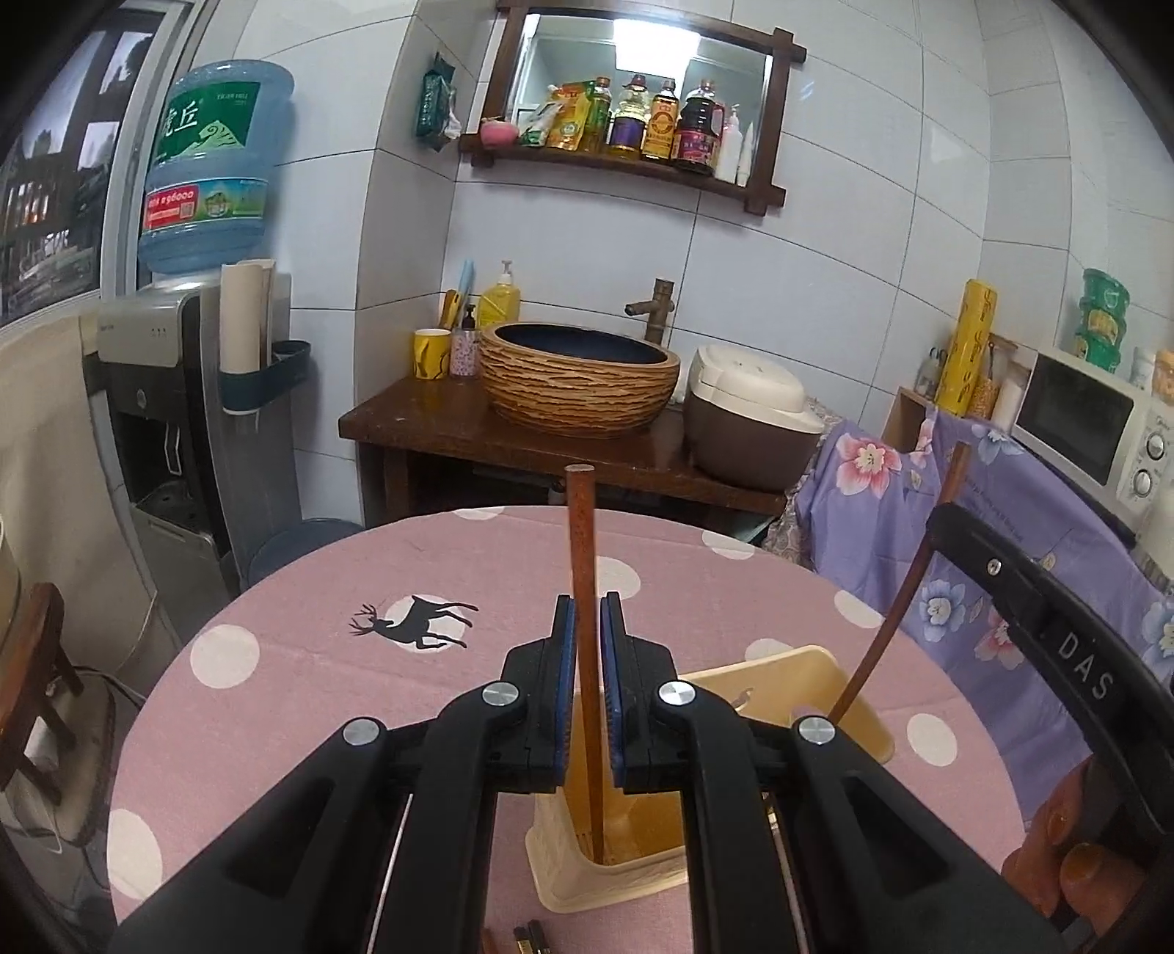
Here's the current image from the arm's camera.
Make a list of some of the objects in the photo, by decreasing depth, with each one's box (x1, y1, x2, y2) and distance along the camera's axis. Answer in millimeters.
yellow soap bottle: [475, 260, 521, 330], 959 mm
yellow cup: [413, 327, 451, 380], 905 mm
woven vessel sink: [481, 322, 679, 437], 678 mm
rice cooker: [684, 344, 823, 493], 626 mm
paper towel roll: [219, 263, 267, 374], 450 mm

